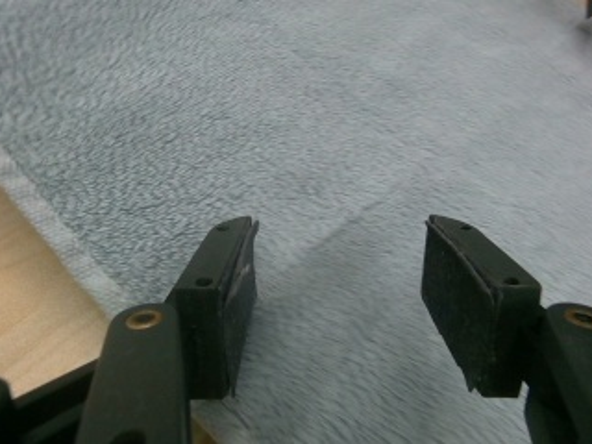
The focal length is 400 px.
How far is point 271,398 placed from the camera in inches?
3.68

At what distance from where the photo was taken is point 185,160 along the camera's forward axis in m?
0.136

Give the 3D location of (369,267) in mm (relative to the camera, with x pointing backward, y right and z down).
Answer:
(-129, 24, 15)

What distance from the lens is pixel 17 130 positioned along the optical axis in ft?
0.397

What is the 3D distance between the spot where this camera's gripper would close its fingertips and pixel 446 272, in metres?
0.033

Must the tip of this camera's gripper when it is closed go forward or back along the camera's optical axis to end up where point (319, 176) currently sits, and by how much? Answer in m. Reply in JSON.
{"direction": "forward", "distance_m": 0.040}

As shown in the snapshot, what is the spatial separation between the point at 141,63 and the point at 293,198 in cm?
8.6

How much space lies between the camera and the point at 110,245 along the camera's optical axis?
104 mm

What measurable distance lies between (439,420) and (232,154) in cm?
10.6

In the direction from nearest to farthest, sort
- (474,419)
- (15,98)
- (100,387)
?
1. (100,387)
2. (474,419)
3. (15,98)

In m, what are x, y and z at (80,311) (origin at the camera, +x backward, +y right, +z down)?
(-0.110, -0.059, 0.025)

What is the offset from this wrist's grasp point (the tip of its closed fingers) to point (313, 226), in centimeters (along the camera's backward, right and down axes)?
(-2.1, -0.6, -0.5)

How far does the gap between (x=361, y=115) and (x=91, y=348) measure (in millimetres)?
137

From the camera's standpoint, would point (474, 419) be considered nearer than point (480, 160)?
Yes

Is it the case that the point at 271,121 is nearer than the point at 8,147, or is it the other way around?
the point at 8,147

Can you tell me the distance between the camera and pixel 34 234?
4.40 inches

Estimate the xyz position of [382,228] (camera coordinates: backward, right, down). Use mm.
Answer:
(-143, 31, 2)

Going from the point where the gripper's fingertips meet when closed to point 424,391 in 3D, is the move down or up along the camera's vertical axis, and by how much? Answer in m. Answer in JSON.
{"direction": "down", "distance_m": 0.038}

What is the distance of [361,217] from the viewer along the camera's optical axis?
0.470ft

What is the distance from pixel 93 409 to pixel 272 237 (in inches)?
3.18

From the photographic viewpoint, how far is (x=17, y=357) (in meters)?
0.105

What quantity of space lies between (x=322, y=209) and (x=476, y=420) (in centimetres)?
7.7

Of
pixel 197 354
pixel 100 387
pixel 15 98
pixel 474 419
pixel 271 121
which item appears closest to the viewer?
pixel 100 387

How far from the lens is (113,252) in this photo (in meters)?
0.103

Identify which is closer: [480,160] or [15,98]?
[15,98]

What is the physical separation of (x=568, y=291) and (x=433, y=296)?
0.330ft

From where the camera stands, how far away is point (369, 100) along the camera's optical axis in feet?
0.605
